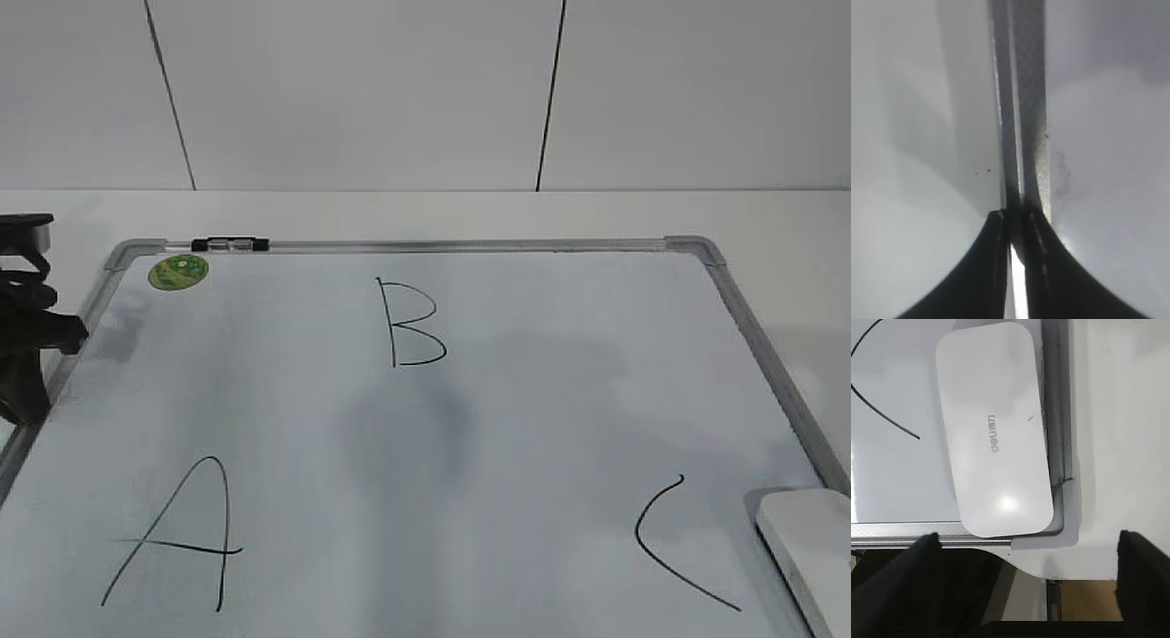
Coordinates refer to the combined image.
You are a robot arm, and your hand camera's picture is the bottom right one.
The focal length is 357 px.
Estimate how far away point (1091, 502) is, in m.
0.252
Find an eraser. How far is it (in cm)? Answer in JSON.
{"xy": [993, 429], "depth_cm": 21.2}
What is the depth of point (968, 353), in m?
0.214
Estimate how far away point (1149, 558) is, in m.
0.097
